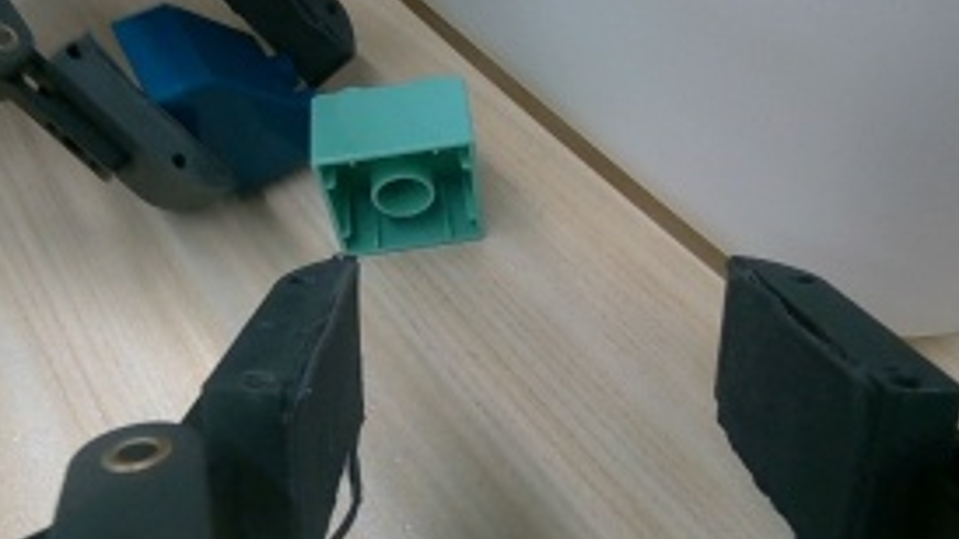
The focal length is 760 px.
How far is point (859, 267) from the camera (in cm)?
10.8
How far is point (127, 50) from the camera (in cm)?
16.1
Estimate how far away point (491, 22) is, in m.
0.178
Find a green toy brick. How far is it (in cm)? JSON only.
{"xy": [390, 131], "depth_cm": 14.9}
